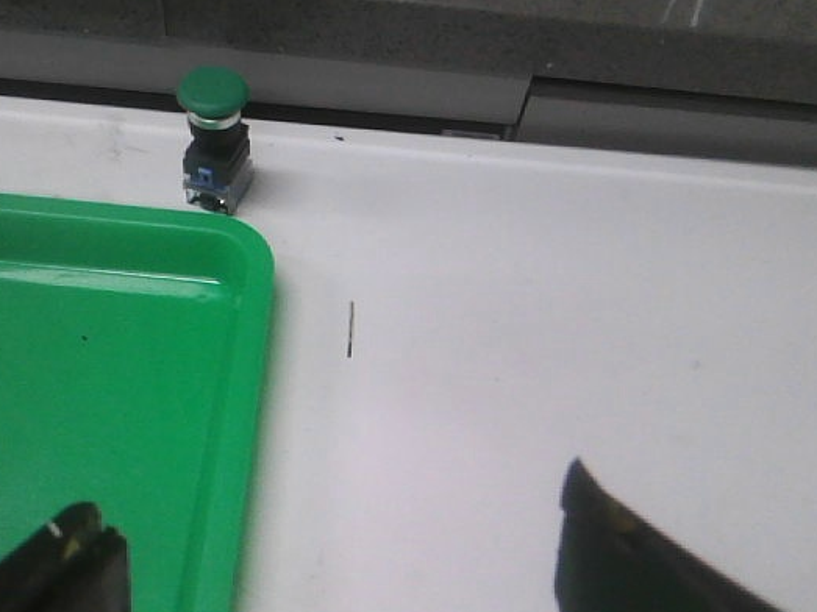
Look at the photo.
If the camera pans steadily, which direction, right or left, keeps the green tray at (36,356) in view the longest?
Answer:
left
Taking x to grow rightward, would the offset dx = x_object - x_centre for the green tray at (36,356) be positive or negative?
Answer:
negative
Would pulling the green button at (213,91) to the left bring it closer to the centre of the photo?
Answer:
no
